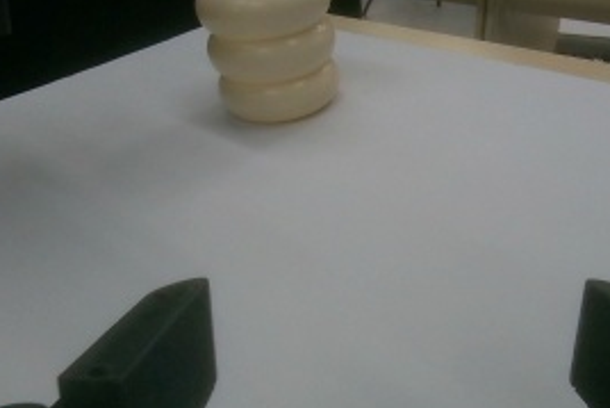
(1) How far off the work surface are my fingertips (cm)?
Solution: The tips are 10.1 cm up.
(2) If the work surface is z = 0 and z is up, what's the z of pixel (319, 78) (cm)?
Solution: It's 2.8 cm up.
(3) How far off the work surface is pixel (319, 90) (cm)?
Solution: It's 2.0 cm up.
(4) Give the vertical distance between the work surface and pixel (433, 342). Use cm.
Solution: It's 0.0 cm up.
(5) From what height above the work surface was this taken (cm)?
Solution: The camera is at 18.3 cm.
